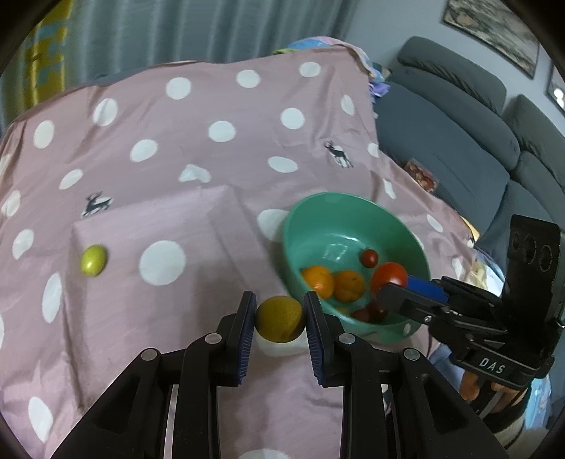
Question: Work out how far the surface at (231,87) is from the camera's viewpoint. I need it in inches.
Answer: It's about 18.9 in away.

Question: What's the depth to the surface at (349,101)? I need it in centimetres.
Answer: It's about 55.1 cm away.

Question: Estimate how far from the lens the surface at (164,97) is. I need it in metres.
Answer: 0.404 m.

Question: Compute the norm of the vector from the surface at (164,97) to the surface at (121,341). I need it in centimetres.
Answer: I get 54.1 cm.

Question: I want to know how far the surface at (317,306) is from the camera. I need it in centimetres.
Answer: 10.2 cm, roughly.

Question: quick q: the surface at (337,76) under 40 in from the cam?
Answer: Yes

